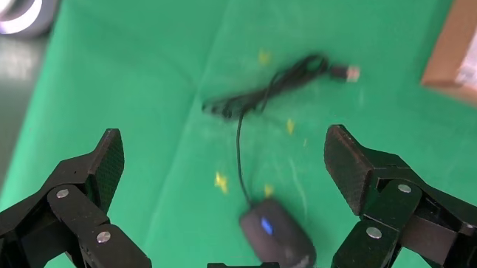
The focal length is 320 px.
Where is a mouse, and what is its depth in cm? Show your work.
Location: (277, 233)
Edge pixels: (257, 255), (297, 222)
Apparent span = sqrt((297 - 257)^2 + (255 - 222)^2) = 52 px
True span: about 5.8 cm
Depth = focal length * true span / apparent span = 320 * 5.8 / 52 = 35.7 cm
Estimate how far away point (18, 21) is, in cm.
32.1
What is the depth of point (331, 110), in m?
0.368
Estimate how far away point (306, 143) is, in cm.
37.1
